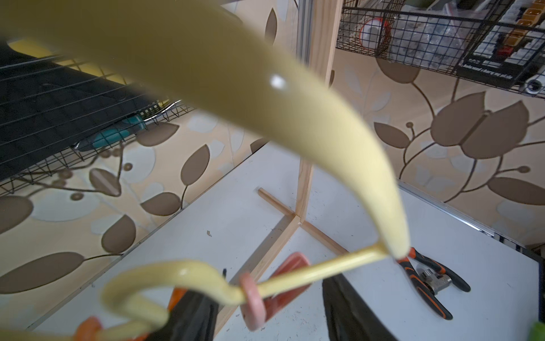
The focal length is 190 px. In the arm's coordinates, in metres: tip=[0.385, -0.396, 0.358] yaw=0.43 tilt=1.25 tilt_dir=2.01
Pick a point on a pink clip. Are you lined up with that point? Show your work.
Pink clip: pixel (260, 309)
Spot straight below the gripper: (272, 277)
Offset right in the image ≈ -0.005 m
Offset up in the image ≈ -0.015 m
Image right, in the arm's axes = (cos(yaw), sin(yaw)) = (cos(0.43), sin(0.43)) = (0.909, 0.417)
Image up, in the arm's axes = (-sin(yaw), cos(yaw)) = (-0.417, 0.909)
Move = offset right · image right + offset up · image up = -0.005 · (0.909, 0.417) + (-0.015) · (-0.417, 0.909) = (0.002, -0.016) m
Target = tip + move = (0.385, -0.396) + (0.002, -0.016) = (0.387, -0.412) m
Length of the move = √(0.002² + (-0.016)²) = 0.016 m
Lined up (within 0.02 m)? 0.016 < 0.02, so yes
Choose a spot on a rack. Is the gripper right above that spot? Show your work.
Rack: pixel (487, 50)
Spot straight below the gripper: (272, 277)
Offset right in the image ≈ 0.315 m
Offset up in the image ≈ 0.279 m
Image right, in the arm's axes = (cos(yaw), sin(yaw)) = (cos(0.43), sin(0.43)) = (0.909, 0.417)
Image up, in the arm's axes = (-sin(yaw), cos(yaw)) = (-0.417, 0.909)
Move = offset right · image right + offset up · image up = 0.315 · (0.909, 0.417) + 0.279 · (-0.417, 0.909) = (0.170, 0.385) m
Target = tip + move = (0.385, -0.396) + (0.170, 0.385) = (0.555, -0.011) m
Length of the move = √(0.170² + 0.385²) = 0.421 m
Lined up (within 0.02 m)? 0.421 ≥ 0.02, so no
